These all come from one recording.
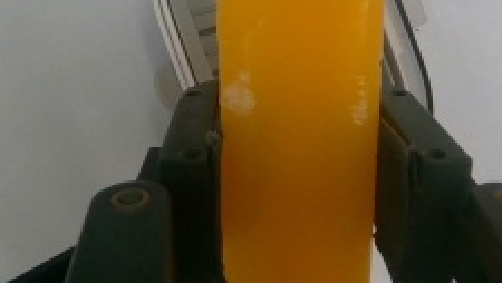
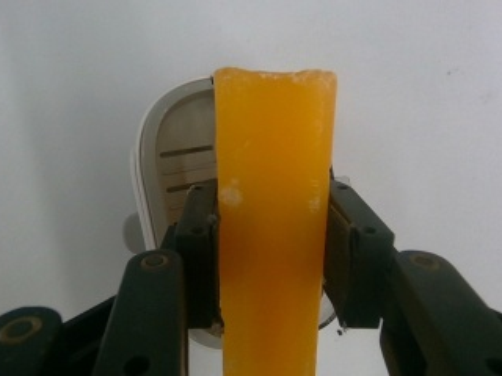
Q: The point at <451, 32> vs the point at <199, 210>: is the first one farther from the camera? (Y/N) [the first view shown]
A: Y
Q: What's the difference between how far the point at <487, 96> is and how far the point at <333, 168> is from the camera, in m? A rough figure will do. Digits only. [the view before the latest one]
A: 0.16
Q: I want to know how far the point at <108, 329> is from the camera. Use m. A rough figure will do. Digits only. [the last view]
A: 0.05
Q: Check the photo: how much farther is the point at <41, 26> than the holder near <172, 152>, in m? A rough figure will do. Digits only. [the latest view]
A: 0.03
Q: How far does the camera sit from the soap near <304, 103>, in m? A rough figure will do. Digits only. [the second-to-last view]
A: 0.08
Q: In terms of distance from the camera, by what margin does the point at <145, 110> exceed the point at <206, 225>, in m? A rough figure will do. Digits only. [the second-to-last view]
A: 0.15
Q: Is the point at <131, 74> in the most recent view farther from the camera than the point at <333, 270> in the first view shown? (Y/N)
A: Y
